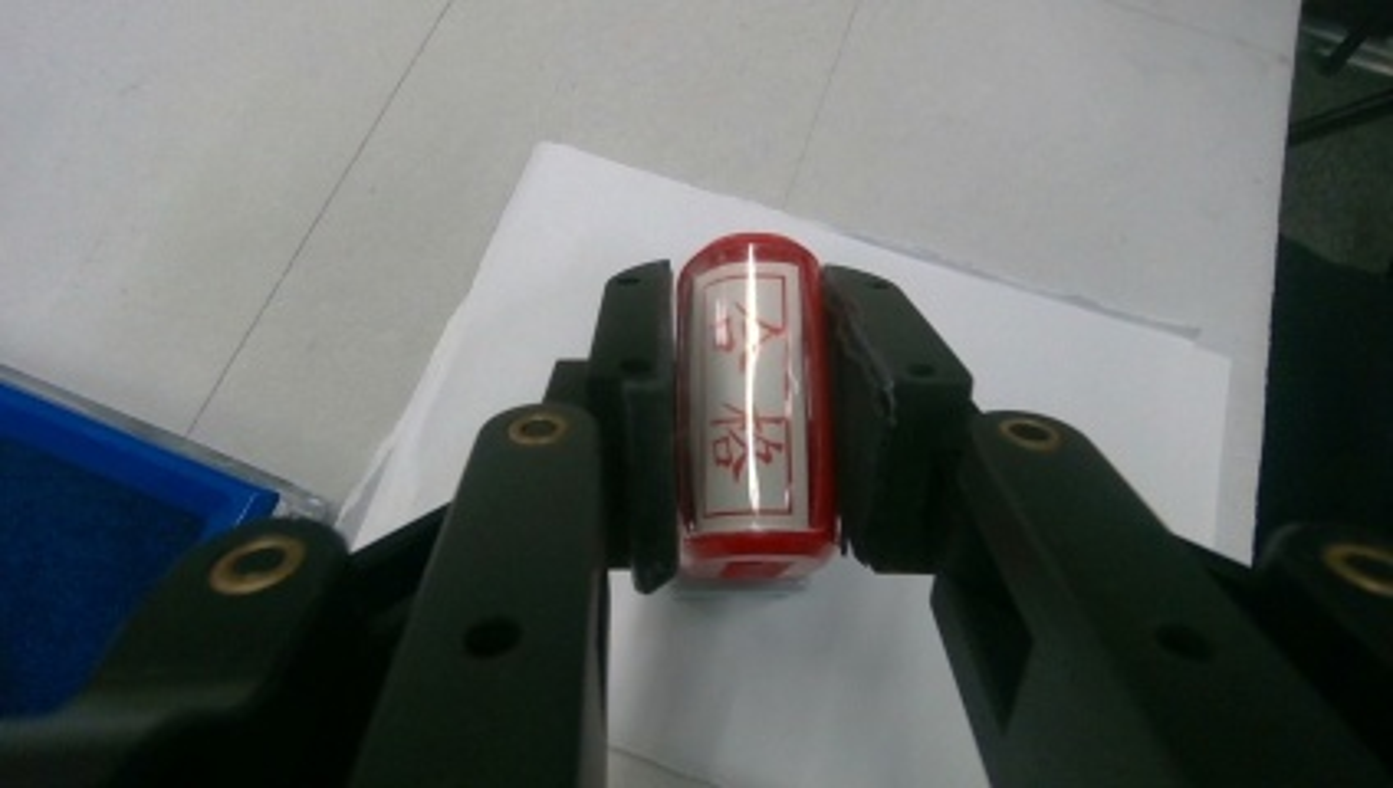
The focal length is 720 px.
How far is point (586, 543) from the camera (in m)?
0.063
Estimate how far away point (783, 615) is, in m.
0.128
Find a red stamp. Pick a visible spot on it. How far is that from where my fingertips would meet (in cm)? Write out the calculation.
Where the fingertips would meet: pixel (728, 363), depth: about 10.8 cm
Red stamp: pixel (753, 408), depth: about 9.9 cm
Ahead = object depth - fingertip depth = 9.9 - 10.8 = -0.9 cm
Right of the fingertips: about 0.3 cm
Down from the fingertips: about 0.7 cm
Straight-line distance = sqrt(ahead^2 + right^2 + down^2) = sqrt((-0.9)^2 + 0.3^2 + 0.7^2) = 1.2 cm
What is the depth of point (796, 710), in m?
0.124
